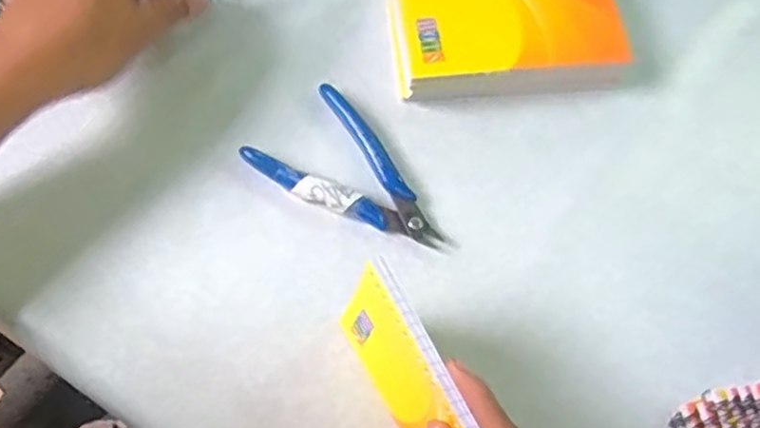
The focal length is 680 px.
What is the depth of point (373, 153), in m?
0.39
